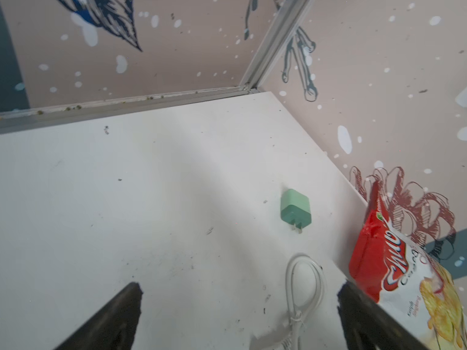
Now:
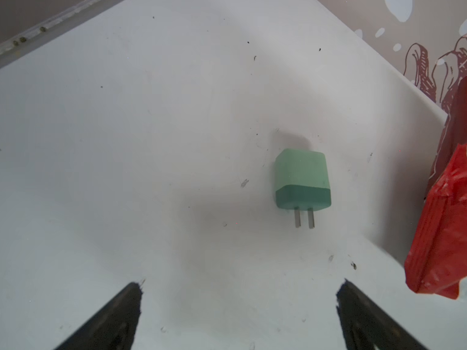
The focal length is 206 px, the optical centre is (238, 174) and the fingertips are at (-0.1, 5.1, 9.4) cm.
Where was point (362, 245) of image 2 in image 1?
[326, 258]
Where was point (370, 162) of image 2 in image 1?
[330, 217]
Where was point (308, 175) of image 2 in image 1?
[301, 204]
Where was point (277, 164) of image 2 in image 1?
[284, 196]
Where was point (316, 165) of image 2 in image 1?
[305, 201]
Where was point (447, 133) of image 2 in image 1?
[367, 208]
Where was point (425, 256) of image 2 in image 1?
[358, 259]
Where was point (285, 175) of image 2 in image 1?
[289, 200]
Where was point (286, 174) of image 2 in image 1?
[290, 199]
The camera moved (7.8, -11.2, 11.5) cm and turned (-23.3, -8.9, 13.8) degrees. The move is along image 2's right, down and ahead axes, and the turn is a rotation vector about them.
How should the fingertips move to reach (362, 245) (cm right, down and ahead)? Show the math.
Match in image 1: (326, 258)
Lens distortion: small
Without the rotation = (326, 258) rotated by (23.3, 8.9, -13.8) degrees = (369, 146)
Shift in y = 146 - 245 = -99 px
Pixels from centre = 146 - 174 = -28 px
Depth = (focal length · move down - pixels from centre · move ahead) / shift = (206 · (-11.2) - (-28) · 11.5) / (-99) = (-2307.2 - (-322)) / (-99) = -1985.2 / (-99) = 20.1 cm
Right of the camera ≈ 12.1 cm
Down from the camera ≈ 6.5 cm
Offset = (right, down, depth) - fingertips = (12.1, 6.5, 20.1) - (-0.1, 5.1, 9.4) = (12.2, 1.4, 10.7) cm
Would the fingertips close on that exact spot? no
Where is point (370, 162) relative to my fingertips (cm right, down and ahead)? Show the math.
Match in image 1: (330, 217)
Lens distortion: small, but non-square pixels can throw off triangulation
Depth by eye ≈ 22.5 cm
Right of the camera = (x - centre x) · depth / focal length = (370 - 238) · 22.5 / 206 = 14.4 cm
Down from the camera = (y - centre y) · depth / focal length = (162 - 174) · 22.5 / 206 = -1.3 cm
Offset = (right, down, depth) - fingertips = (14.4, -1.3, 22.5) - (-0.1, 5.1, 9.4) = (14.5, -6.4, 13.1) cm
Would the fingertips close on that exact spot? no
